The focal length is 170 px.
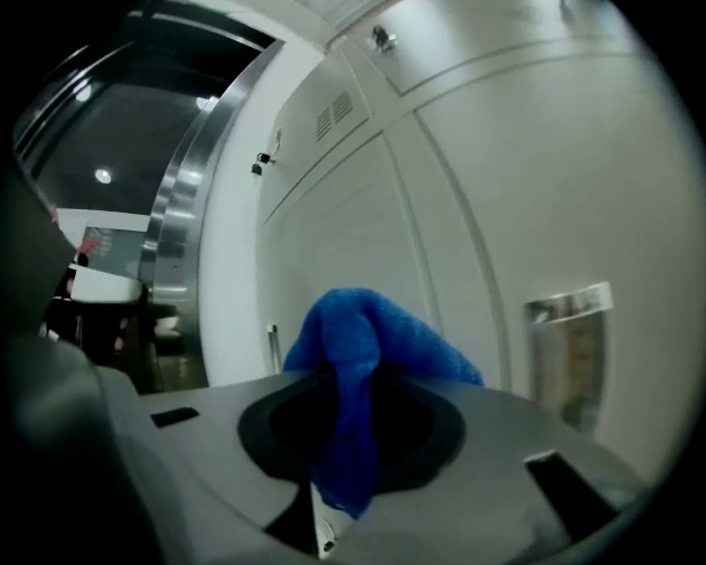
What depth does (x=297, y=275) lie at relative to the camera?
179mm

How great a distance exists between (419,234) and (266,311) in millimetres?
237

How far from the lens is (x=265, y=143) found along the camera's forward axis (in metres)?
0.36

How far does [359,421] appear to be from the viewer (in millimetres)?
82

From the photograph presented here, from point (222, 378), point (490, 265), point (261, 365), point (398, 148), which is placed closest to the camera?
point (490, 265)

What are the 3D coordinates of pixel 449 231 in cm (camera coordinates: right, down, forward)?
(5.0, -2.7, 7.9)

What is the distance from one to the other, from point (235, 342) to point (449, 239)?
338 millimetres

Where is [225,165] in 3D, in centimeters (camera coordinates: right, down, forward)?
(-28.6, -26.2, 27.8)

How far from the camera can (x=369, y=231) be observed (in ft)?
0.38

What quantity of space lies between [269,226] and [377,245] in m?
0.22

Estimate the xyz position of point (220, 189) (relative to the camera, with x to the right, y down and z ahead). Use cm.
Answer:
(-27.3, -19.1, 27.0)

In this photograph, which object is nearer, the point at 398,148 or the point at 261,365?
the point at 398,148

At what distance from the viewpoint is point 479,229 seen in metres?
0.07

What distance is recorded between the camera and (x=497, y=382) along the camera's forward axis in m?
0.06

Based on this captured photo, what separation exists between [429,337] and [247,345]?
0.31 meters

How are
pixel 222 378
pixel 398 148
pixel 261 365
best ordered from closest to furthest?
pixel 398 148 → pixel 222 378 → pixel 261 365

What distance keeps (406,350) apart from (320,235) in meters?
0.12

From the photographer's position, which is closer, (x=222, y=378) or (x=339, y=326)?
(x=339, y=326)

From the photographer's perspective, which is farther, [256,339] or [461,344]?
[256,339]

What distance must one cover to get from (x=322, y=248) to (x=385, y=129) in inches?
4.59

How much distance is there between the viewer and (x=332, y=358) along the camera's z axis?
8.5 centimetres

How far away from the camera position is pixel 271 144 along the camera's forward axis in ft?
1.08

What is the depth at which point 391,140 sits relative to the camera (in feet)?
0.34
